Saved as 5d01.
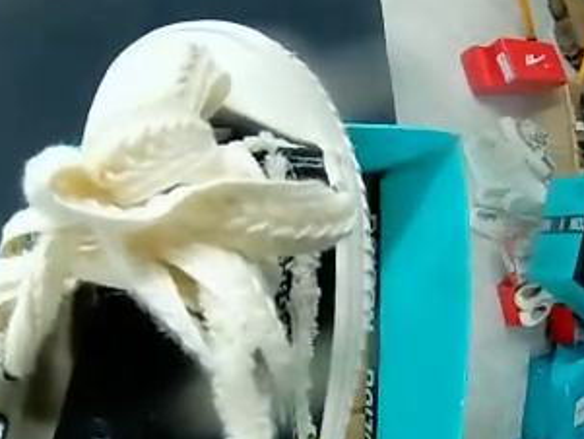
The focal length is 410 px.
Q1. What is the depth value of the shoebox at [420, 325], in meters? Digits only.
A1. 0.317

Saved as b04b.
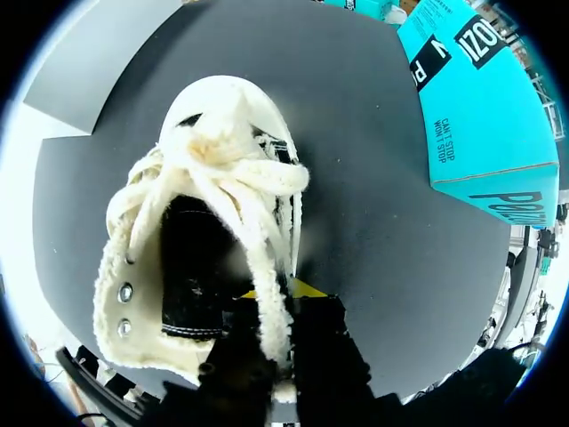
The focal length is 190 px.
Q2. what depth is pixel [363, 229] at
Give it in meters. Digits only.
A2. 0.149

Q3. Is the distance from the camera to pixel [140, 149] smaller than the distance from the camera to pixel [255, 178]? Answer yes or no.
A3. no

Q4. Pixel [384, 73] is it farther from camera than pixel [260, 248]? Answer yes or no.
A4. yes

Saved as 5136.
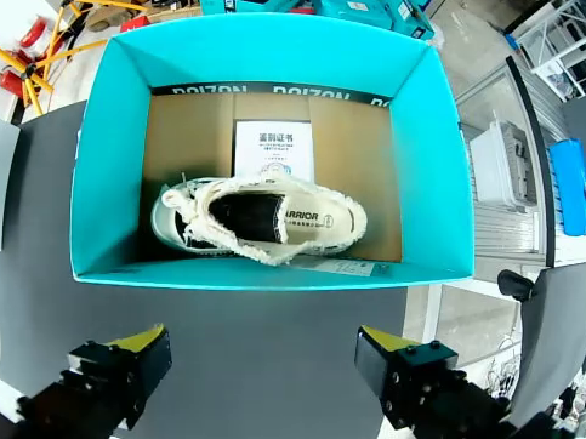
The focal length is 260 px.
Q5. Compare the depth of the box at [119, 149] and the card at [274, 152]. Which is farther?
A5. card

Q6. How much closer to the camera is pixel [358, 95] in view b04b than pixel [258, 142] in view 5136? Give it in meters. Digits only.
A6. 0.206

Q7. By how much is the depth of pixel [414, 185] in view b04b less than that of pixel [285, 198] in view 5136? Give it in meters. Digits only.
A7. 0.129

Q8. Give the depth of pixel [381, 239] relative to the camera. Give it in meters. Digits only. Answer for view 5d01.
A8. 0.385

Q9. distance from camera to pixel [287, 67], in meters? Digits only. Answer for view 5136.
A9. 0.308

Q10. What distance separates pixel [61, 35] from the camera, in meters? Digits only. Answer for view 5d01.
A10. 0.374

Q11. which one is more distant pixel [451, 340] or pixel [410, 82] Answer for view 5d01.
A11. pixel [410, 82]

